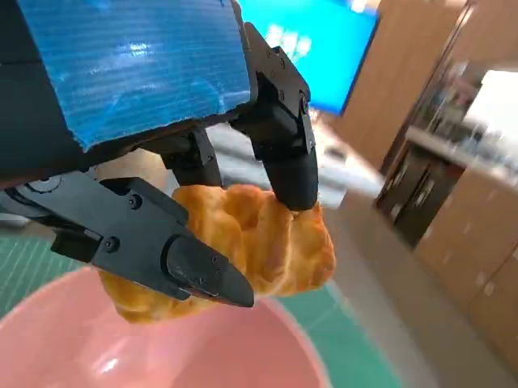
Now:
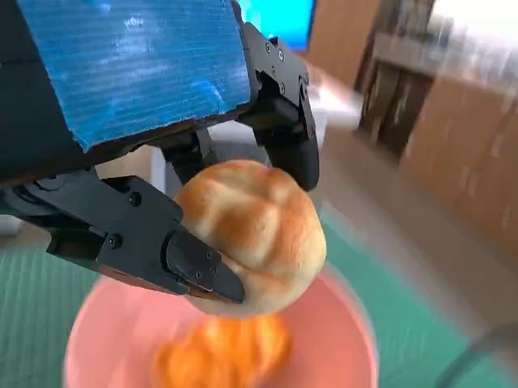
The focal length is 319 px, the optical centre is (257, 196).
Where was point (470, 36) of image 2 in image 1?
[505, 137]
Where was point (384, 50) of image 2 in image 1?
[418, 133]
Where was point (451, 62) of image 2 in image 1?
[482, 158]
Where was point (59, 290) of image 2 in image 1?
[27, 282]
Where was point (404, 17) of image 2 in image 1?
[441, 107]
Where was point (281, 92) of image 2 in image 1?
[279, 99]
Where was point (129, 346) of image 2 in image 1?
[68, 356]
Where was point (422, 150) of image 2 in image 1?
[442, 238]
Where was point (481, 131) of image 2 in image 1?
[507, 231]
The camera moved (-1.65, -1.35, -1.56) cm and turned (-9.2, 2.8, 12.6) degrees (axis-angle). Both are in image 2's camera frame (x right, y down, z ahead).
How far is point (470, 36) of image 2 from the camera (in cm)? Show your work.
Match in image 1: (505, 137)
Lens distortion: small
With the camera's turn undone = (505, 137) rotated by (9.2, -2.8, -12.6) degrees = (470, 32)
Shift in y = 32 - 36 = -4 px, too small to triangulate
Depth ~ 214.7 cm
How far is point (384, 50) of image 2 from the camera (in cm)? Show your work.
Match in image 1: (418, 133)
Lens distortion: small
With the camera's turn undone = (418, 133) rotated by (9.2, -2.8, -12.6) degrees = (383, 46)
Shift in y = 46 - 50 = -4 px, too small to triangulate
Depth ~ 280.7 cm
